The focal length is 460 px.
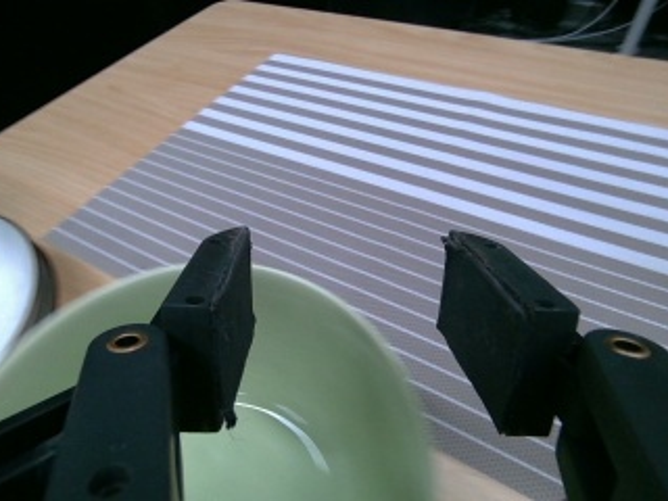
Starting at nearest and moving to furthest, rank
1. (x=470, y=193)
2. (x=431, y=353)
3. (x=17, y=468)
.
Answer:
1. (x=17, y=468)
2. (x=431, y=353)
3. (x=470, y=193)

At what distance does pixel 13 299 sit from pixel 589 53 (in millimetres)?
513

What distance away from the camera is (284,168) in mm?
348

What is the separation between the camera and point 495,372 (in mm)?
84

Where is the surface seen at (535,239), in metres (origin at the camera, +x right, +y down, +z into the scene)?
(0.124, -0.007, 0.286)

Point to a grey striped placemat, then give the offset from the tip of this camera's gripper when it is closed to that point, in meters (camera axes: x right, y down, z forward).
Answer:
(495,178), offset (0.111, -0.057, 0.213)

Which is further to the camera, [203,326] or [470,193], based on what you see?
[470,193]

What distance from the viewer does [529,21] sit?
6.150 feet

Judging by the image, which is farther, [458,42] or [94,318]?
[458,42]

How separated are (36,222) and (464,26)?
1971 millimetres

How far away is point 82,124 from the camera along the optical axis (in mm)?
415

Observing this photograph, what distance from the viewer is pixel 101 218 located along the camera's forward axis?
32.3cm

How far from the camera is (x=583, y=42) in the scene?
5.662 feet

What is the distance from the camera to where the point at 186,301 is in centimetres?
7.4

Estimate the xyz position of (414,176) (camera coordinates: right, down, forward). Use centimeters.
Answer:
(5.8, -5.4, 33.2)

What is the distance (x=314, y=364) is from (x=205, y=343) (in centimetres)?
13.2

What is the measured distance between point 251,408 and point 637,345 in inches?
7.03

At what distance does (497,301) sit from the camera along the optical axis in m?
0.08
